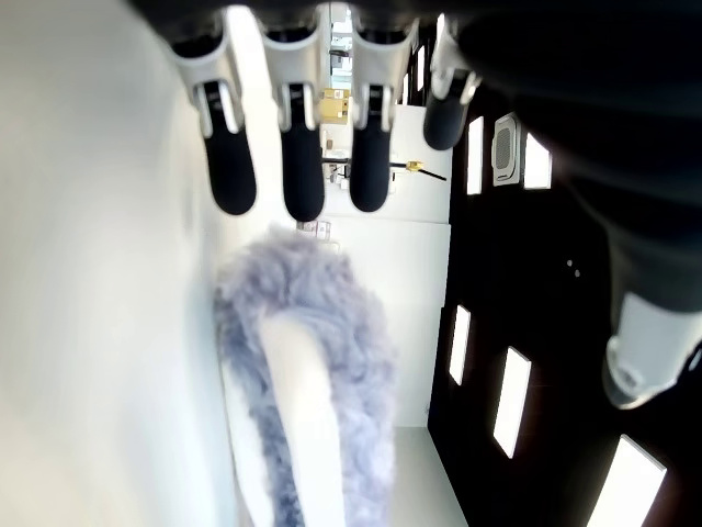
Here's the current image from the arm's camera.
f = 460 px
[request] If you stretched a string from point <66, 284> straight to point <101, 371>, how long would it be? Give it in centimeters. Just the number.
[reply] 2.2
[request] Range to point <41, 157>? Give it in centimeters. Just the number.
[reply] 5.4
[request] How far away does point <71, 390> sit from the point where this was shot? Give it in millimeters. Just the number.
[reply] 66
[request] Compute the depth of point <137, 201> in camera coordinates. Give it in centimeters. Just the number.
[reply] 9.5
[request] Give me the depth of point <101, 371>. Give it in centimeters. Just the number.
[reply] 7.8
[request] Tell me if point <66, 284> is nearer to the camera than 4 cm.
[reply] nope
